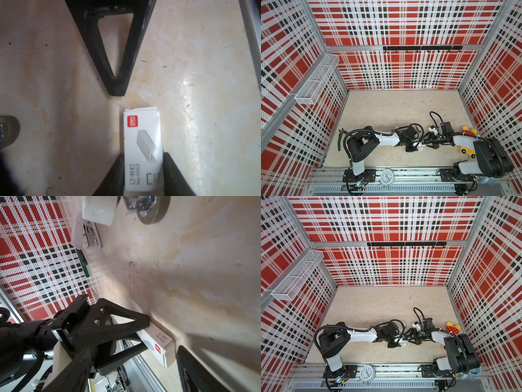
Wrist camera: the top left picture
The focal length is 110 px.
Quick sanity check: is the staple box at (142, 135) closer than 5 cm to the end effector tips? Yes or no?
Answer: Yes
